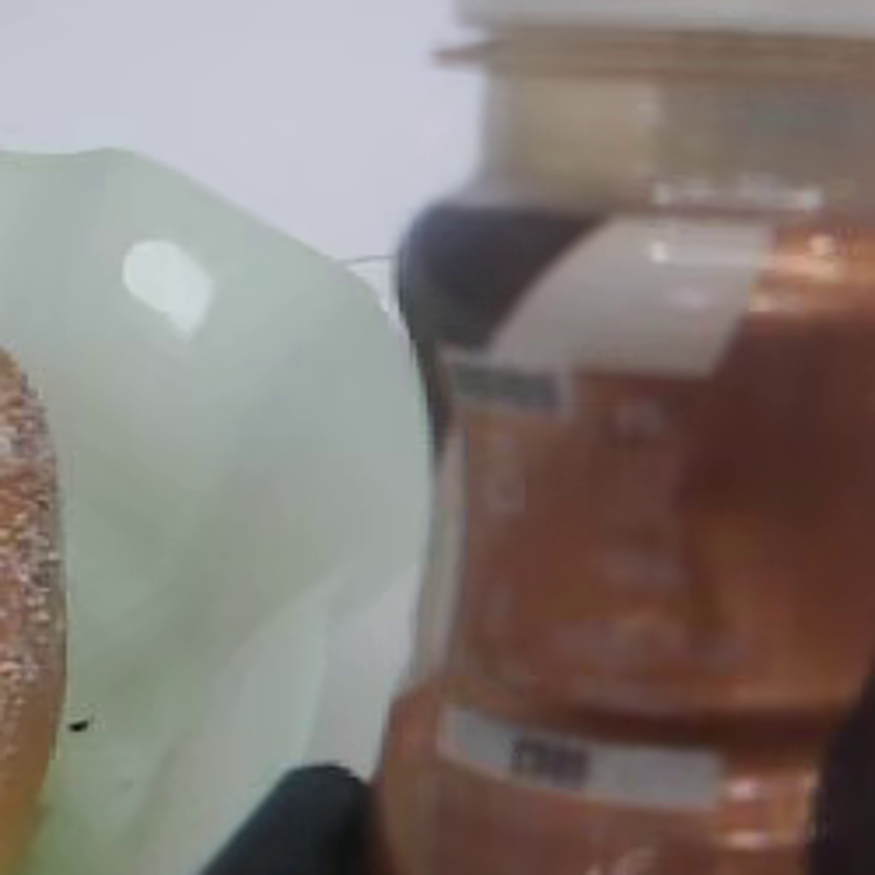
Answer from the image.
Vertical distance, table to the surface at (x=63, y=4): 0.0cm.
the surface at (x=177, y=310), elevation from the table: 3.8cm.
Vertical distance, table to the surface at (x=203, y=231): 4.7cm.
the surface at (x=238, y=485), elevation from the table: 2.1cm.
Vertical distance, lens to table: 17.9cm.
